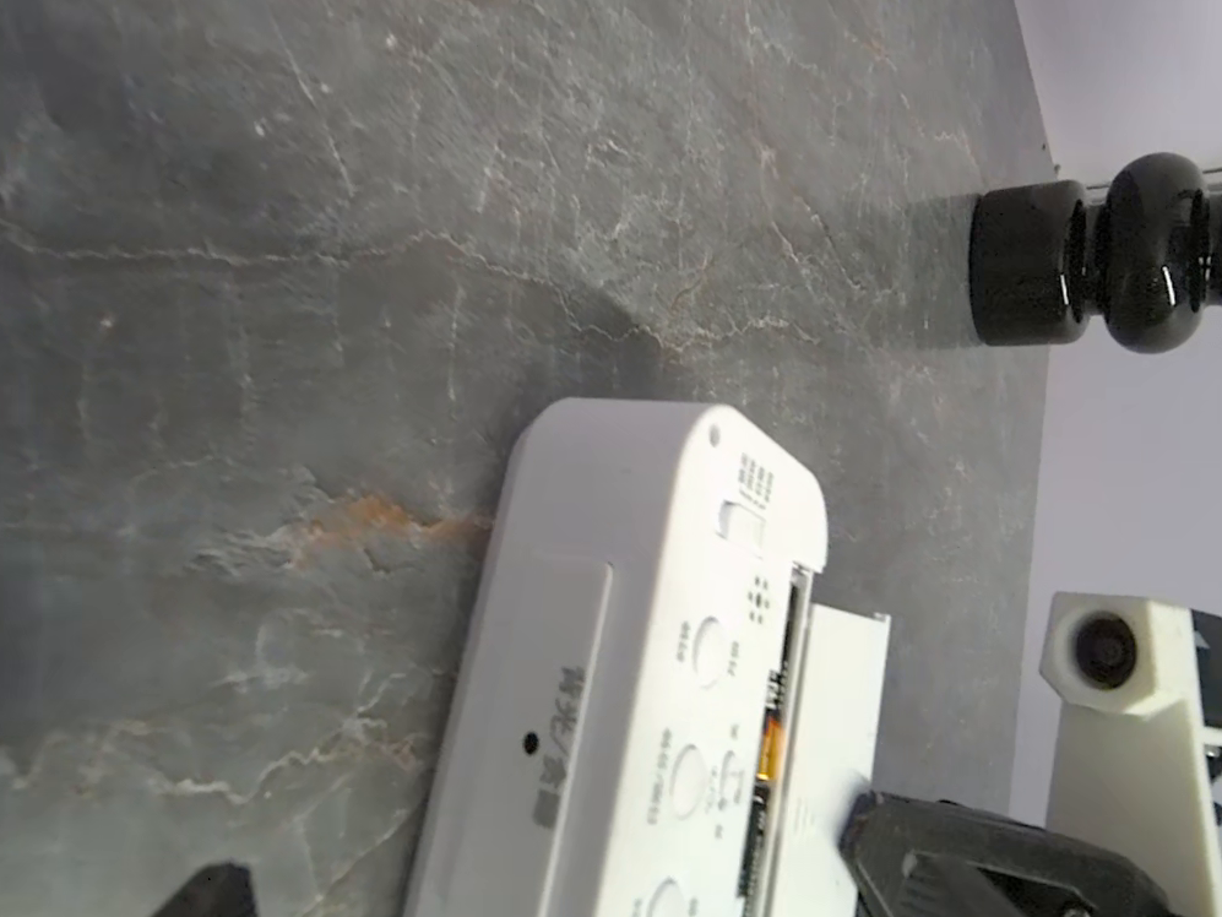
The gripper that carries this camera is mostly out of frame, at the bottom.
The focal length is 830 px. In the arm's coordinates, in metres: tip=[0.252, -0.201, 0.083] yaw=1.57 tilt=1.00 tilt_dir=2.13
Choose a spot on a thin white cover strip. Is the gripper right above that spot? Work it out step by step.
Thin white cover strip: at (825, 867)
Where the gripper would land: (237, 773)
Gap right in the image ≈ 0.111 m
Gap up in the image ≈ -0.041 m
Image right, in the arm's axes = (cos(yaw), sin(yaw)) = (cos(1.57), sin(1.57)) = (0.001, 1.000)
Image up, in the arm's axes = (-sin(yaw), cos(yaw)) = (-1.000, 0.001)
Move = gap right · image right + gap up · image up = 0.111 · (0.001, 1.000) + (-0.041) · (-1.000, 0.001) = (0.041, 0.111) m
Target = tip + move = (0.252, -0.201) + (0.041, 0.111) = (0.293, -0.090) m
Length of the move = √(0.041² + 0.111²) = 0.118 m
Lined up (within 0.02 m)? 0.118 ≥ 0.02, so no
